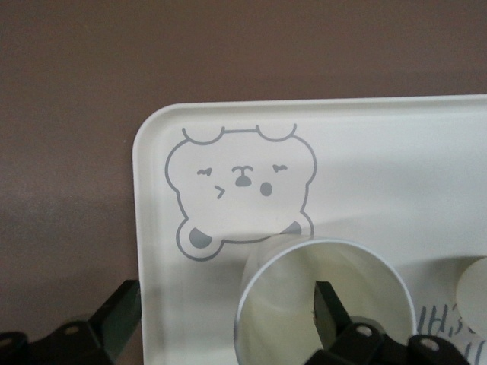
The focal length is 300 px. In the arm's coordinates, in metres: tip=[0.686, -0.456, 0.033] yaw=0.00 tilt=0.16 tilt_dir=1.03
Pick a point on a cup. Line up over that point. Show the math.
Cup: at (275, 331)
Going straight down, the gripper lands at: (226, 279)
Gap right in the image ≈ 0.031 m
Gap up in the image ≈ -0.032 m
Image right, in the arm's axes = (cos(yaw), sin(yaw)) = (cos(0.00), sin(0.00)) = (1.000, 0.000)
Image up, in the arm's axes = (-sin(yaw), cos(yaw)) = (0.000, 1.000)
Move = gap right × image right + gap up × image up = 0.031 × (1.000, 0.000) + (-0.032) × (0.000, 1.000) = (0.031, -0.032) m
Target = tip + move = (0.686, -0.456) + (0.031, -0.032) = (0.717, -0.488) m
Length of the move = √(0.031² + (-0.032)²) = 0.045 m
Lined up before moving (within 0.02 m)? 0.045 ≥ 0.02, so no
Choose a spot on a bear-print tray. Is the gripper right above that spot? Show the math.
Bear-print tray: at (383, 174)
Going straight down, the gripper lands at: (226, 279)
Gap right in the image ≈ 0.112 m
Gap up in the image ≈ 0.071 m
Image right, in the arm's axes = (cos(yaw), sin(yaw)) = (cos(0.00), sin(0.00)) = (1.000, 0.000)
Image up, in the arm's axes = (-sin(yaw), cos(yaw)) = (0.000, 1.000)
Move = gap right × image right + gap up × image up = 0.112 × (1.000, 0.000) + 0.071 × (0.000, 1.000) = (0.112, 0.071) m
Target = tip + move = (0.686, -0.456) + (0.112, 0.071) = (0.798, -0.385) m
Length of the move = √(0.112² + 0.071²) = 0.133 m
Lined up (within 0.02 m)? 0.133 ≥ 0.02, so no
